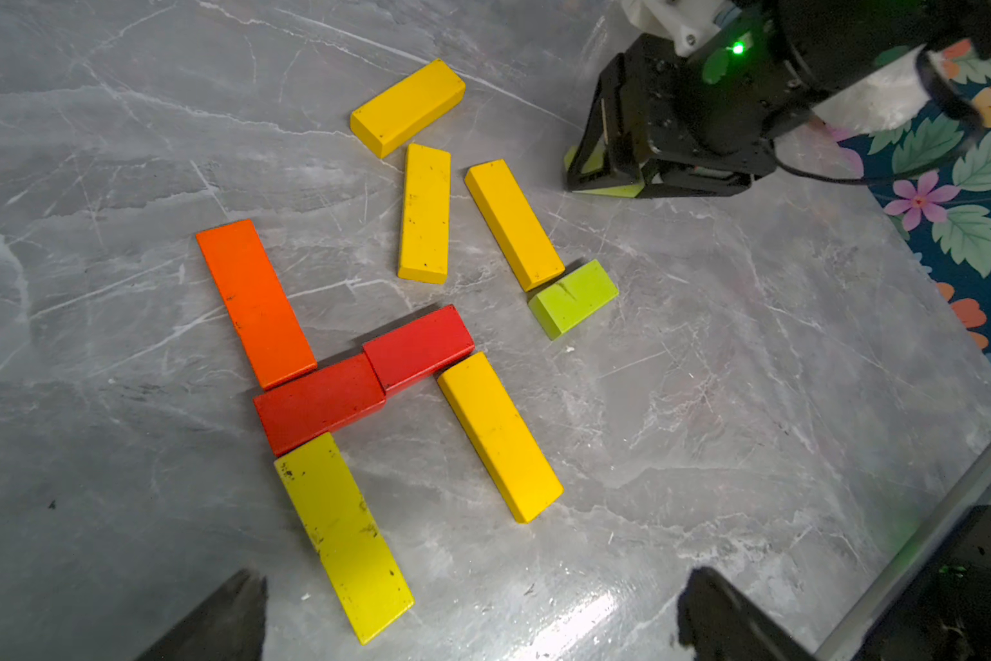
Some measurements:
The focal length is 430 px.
[INFO] the orange bar at (x=254, y=304) major axis length: 9.0 centimeters
[INFO] the yellow bar at (x=344, y=537)/the amber bar at (x=499, y=434) closer to camera: the yellow bar
[INFO] the amber bar at (x=499, y=434) grip opening: 3.2 centimeters
[INFO] grip width for the lime green block: 3.1 centimeters
[INFO] less depth (the lime green block vs the orange bar at (x=254, y=304)): the orange bar
